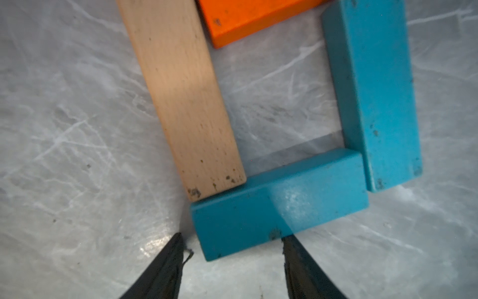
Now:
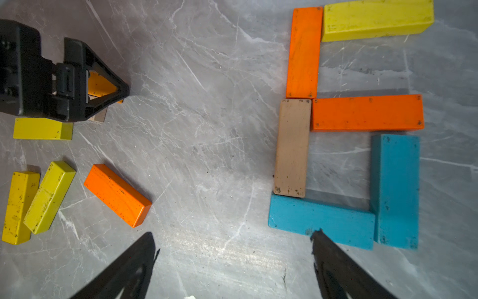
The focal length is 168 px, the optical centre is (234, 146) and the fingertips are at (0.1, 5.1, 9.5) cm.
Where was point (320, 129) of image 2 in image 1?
[228, 34]
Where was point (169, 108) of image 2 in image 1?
out of view
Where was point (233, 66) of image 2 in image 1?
out of view
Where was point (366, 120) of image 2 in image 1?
out of view
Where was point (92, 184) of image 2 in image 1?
out of view
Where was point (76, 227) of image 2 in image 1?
out of view
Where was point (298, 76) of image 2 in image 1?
out of view
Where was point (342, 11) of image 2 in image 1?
out of view
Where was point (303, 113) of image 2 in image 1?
[178, 5]
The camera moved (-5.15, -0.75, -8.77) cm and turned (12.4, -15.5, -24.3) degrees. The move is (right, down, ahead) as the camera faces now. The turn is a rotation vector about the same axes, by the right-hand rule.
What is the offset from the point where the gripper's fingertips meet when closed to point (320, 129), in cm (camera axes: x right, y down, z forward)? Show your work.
In image 1: (228, 34)
Lens distortion: small
With the camera's turn undone = (228, 34) rotated by (-12.4, 15.5, 24.3) degrees = (309, 91)
Shift in y = 91 - 129 = -38 px
Pixels from centre = 91 - 146 = -55 px
Depth = (focal length × move down - pixels from centre × move ahead) / shift = (168 × (-0.75) - (-55) × (-8.77)) / (-38) = (-126 - 482.35) / (-38) = -608.35 / (-38) = 16.0 cm
Right of the camera = (x - centre x) × depth / focal length = (320 - 234) × 16.0 / 168 = 8.2 cm
Down from the camera = (y - centre y) × depth / focal length = (129 - 146) × 16.0 / 168 = -1.6 cm
Offset = (right, down, depth) - fingertips = (8.2, -1.6, 16.0) - (0.1, 5.1, 9.5) = (8.1, -6.7, 6.5) cm
Would closing now pinch that exact spot? no
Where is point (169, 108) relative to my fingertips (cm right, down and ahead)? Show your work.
In image 1: out of view, so can't triangulate
Depth ≈ 21.4 cm
Right of the camera ≈ -8.2 cm
Down from the camera ≈ -4.4 cm
Offset = (right, down, depth) - fingertips = (-8.2, -4.4, 21.4) - (0.1, 5.1, 9.5) = (-8.3, -9.5, 11.9) cm
Would closing now pinch that exact spot? no
